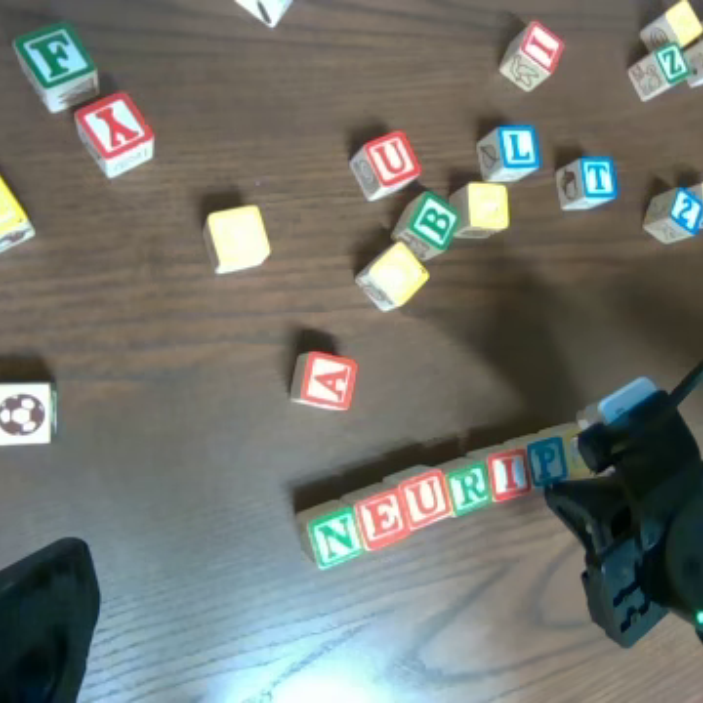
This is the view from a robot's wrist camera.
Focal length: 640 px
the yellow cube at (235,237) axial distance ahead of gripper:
11.2 in
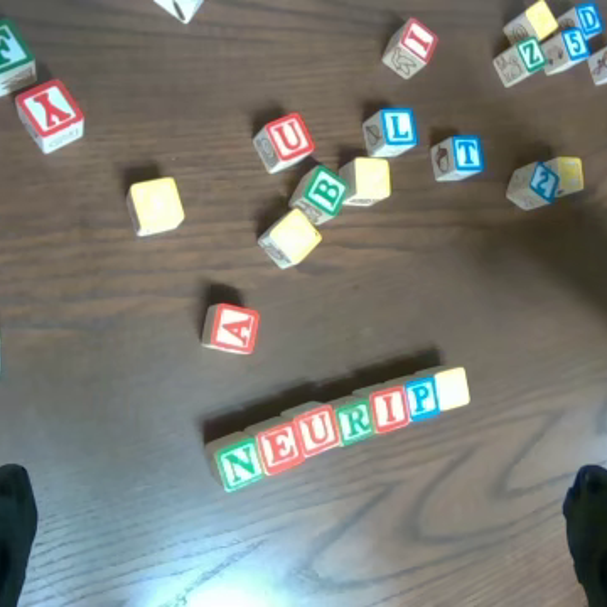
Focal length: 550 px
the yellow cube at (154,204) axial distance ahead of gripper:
11.2 in
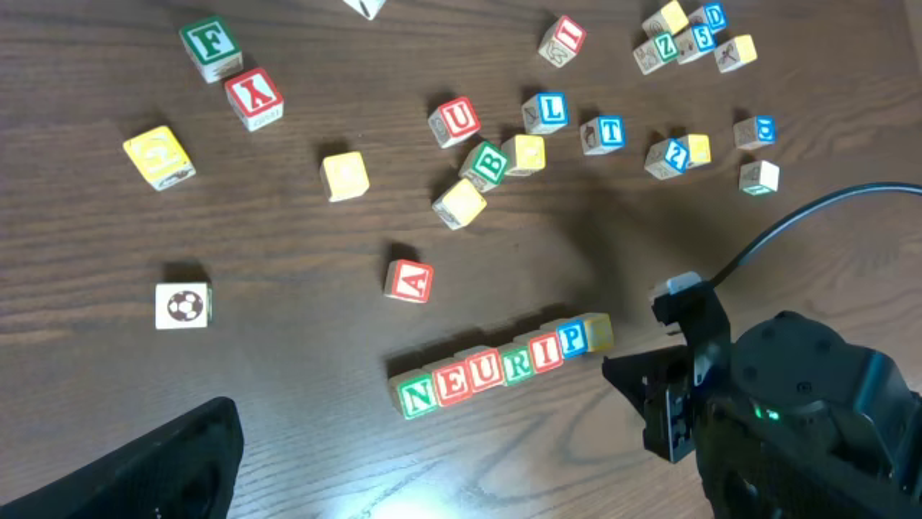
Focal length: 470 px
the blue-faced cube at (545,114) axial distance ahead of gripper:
15.0 in
